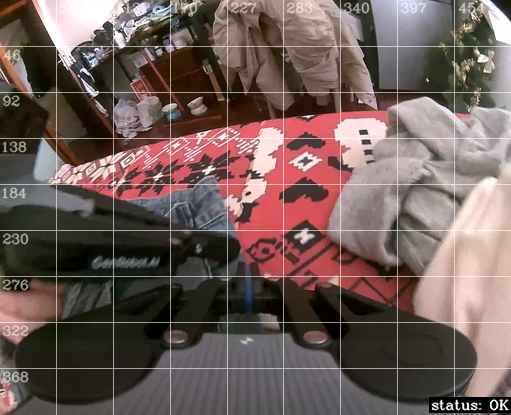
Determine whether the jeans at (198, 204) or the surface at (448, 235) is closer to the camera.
the surface at (448, 235)

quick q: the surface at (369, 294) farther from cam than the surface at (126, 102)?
no

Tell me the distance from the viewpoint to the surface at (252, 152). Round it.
27 centimeters

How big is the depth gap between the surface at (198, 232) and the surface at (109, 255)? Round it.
6 centimeters

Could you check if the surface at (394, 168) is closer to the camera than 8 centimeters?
no

